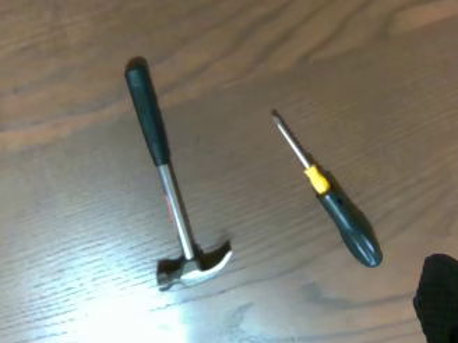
1. How far is the hammer near <187, 269> displaced sideways from the gripper fingers?
0.9 centimetres to the left
2. Determine if the end effector, advanced 52 centimetres along its pointing direction, would still be short of the metal rod near <168, 179>. Return a boolean.
false
3. What's the distance from the claw tips to the screwdriver near <351, 223>?
30.6 centimetres
4. How far forward of the tool tip is the hammer near <187, 269>, along the tool axis?
21.8 centimetres
